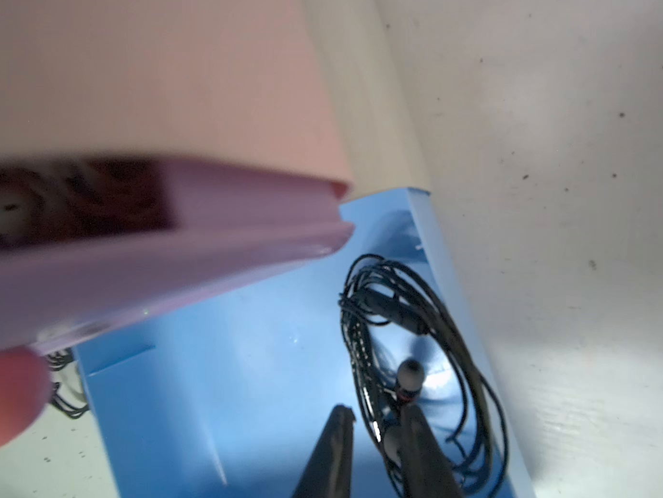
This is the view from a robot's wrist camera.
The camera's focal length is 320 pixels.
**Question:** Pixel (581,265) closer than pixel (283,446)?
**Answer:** Yes

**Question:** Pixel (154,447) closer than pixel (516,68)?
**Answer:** No

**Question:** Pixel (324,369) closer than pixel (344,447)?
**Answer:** No

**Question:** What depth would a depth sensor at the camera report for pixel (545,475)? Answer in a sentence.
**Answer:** Pixel (545,475) sits 12.9 cm from the camera.

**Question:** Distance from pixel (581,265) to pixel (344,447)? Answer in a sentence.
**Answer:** The vector from pixel (344,447) to pixel (581,265) has a length of 10.8 cm.

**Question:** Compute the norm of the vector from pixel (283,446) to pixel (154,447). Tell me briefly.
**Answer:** Straight-line distance, pixel (283,446) to pixel (154,447): 7.4 cm.

